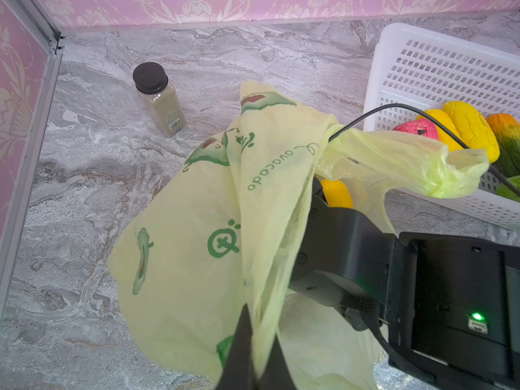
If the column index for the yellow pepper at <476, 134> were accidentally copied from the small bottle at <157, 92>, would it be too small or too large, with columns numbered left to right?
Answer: Too small
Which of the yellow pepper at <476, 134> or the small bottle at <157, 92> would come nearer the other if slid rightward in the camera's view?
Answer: The small bottle
